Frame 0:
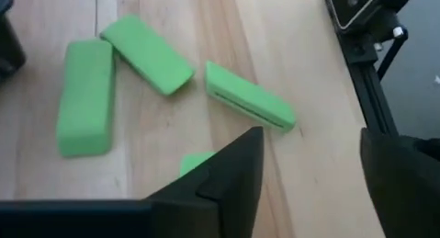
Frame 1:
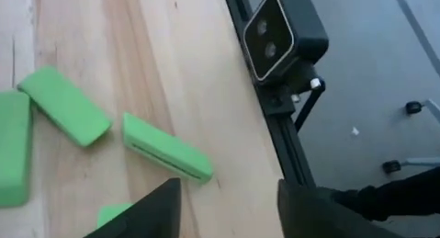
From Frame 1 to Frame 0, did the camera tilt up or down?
down
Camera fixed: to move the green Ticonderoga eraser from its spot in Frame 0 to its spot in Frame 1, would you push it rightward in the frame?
no
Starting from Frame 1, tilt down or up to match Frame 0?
down
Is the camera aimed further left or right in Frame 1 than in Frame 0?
right
